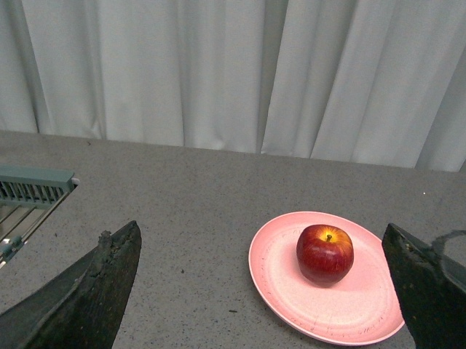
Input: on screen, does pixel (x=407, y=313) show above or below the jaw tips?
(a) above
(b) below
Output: b
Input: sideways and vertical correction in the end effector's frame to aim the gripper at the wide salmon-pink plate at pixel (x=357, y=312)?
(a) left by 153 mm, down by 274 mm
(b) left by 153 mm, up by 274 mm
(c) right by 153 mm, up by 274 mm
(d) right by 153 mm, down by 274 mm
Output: d
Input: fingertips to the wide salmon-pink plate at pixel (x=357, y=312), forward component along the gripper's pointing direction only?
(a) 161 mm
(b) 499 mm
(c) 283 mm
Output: a
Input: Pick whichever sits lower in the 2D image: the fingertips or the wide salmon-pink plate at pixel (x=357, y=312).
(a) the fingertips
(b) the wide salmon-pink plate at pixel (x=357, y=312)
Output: b
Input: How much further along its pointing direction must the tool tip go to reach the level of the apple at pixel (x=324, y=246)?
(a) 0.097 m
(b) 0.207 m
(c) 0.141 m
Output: b
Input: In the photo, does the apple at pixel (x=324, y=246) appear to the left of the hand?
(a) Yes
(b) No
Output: b
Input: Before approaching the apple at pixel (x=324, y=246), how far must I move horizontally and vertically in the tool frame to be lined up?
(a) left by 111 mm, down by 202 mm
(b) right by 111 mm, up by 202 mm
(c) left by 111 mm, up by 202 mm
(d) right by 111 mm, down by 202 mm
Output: d
